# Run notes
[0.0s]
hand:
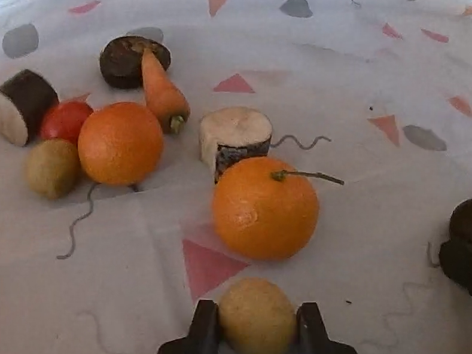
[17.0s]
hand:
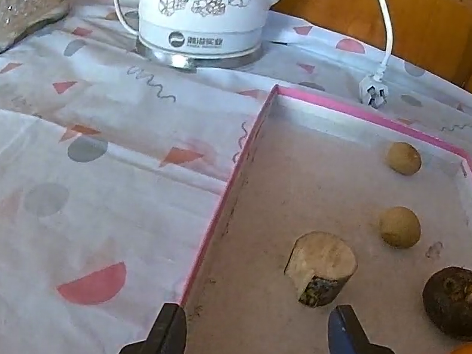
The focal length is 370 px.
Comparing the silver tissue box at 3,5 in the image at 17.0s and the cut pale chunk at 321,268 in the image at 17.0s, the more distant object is the silver tissue box.
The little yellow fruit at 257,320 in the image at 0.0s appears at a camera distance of 10.9 centimeters.
